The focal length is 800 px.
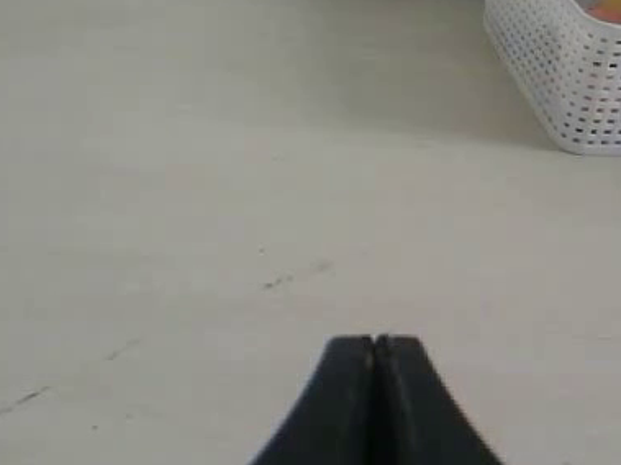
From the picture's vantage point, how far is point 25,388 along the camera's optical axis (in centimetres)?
32.9

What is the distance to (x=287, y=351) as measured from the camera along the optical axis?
1.139 ft

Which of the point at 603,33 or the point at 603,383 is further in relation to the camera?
the point at 603,33

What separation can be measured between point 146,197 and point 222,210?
0.131ft

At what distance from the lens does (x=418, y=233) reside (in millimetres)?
413

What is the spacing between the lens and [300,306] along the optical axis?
0.37 metres

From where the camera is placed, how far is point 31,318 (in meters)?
0.36

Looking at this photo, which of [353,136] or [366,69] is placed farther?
[366,69]

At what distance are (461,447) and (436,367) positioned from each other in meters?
0.26

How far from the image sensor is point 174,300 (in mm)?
369

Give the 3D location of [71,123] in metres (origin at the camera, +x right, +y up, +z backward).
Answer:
(-0.137, 0.063, -0.476)

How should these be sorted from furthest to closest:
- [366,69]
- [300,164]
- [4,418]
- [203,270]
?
1. [366,69]
2. [300,164]
3. [203,270]
4. [4,418]

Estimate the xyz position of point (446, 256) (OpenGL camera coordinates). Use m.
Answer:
(0.068, -0.012, -0.399)

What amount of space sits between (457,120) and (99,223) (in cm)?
22.8

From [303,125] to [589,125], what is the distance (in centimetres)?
17.0

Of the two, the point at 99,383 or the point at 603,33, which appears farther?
the point at 603,33

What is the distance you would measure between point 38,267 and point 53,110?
0.14 metres

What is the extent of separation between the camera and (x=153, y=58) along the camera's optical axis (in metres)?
0.54

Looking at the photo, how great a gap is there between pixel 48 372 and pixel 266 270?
4.08 inches

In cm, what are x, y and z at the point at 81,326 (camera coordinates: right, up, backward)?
(-9.6, -3.9, -35.5)

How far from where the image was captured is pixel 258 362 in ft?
1.12

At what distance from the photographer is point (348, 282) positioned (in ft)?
1.25

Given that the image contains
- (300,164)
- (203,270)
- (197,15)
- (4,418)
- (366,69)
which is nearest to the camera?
(4,418)
